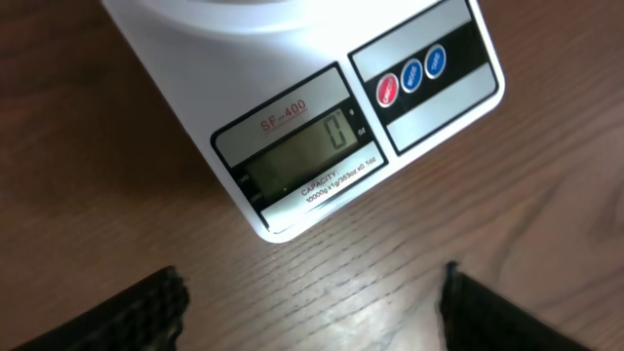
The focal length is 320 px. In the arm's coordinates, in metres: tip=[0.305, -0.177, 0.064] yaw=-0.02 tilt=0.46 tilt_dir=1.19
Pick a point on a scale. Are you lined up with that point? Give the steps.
Scale: at (317, 88)
Going straight down, the gripper lands at: (291, 242)
Offset right in the picture: about 0.011 m
Offset up in the picture: about 0.072 m
Picture right, in the arm's axes = (cos(yaw), sin(yaw)) = (cos(-0.02), sin(-0.02)) = (1.000, -0.020)
Picture up, in the arm's axes = (-sin(yaw), cos(yaw)) = (0.020, 1.000)
Move = offset right * picture right + offset up * picture up = 0.011 * (1.000, -0.020) + 0.072 * (0.020, 1.000) = (0.012, 0.072) m
New position = tip + move = (0.305, -0.177) + (0.012, 0.072) = (0.317, -0.105) m
Distance to move = sqrt(0.012^2 + 0.072^2) = 0.073 m
Lined up (within 0.02 m)? 0.073 >= 0.02, so no
